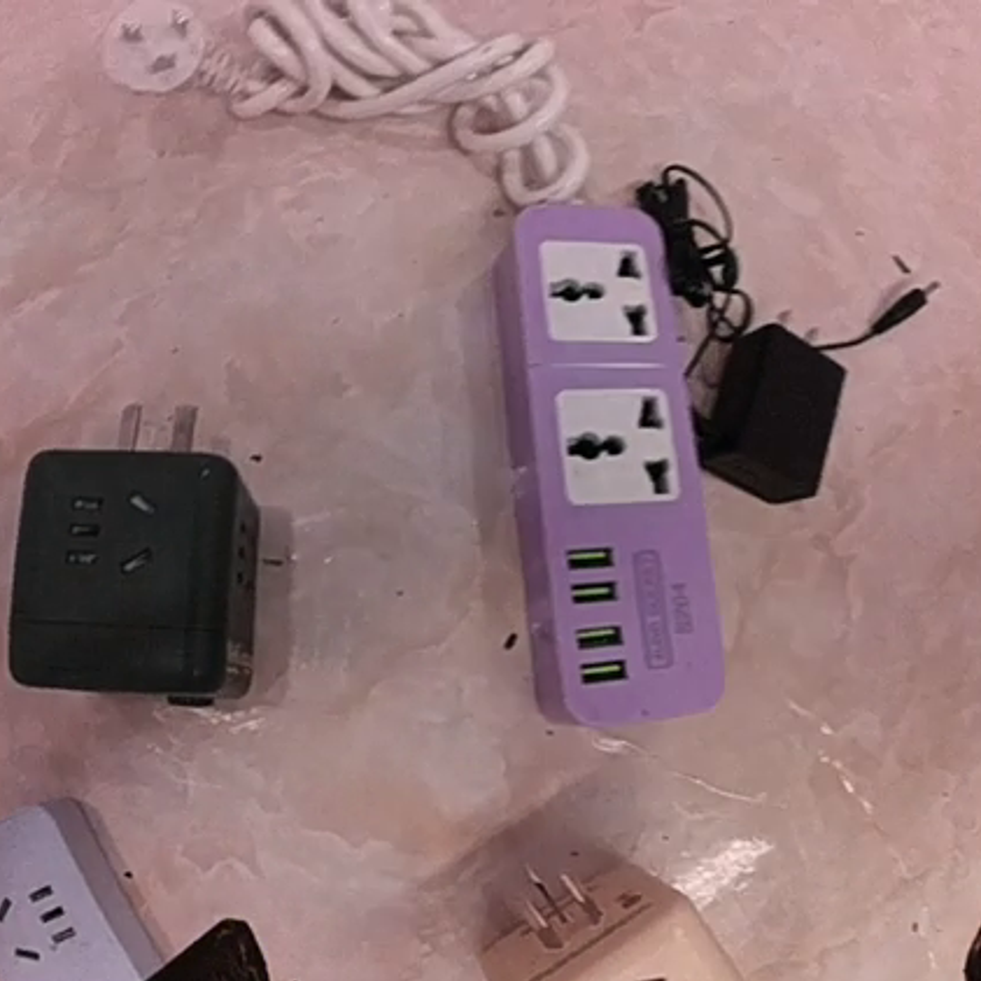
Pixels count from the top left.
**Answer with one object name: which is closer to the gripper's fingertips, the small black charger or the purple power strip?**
purple power strip

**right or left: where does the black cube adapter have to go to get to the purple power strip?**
right

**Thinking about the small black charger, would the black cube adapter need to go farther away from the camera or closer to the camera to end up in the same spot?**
farther

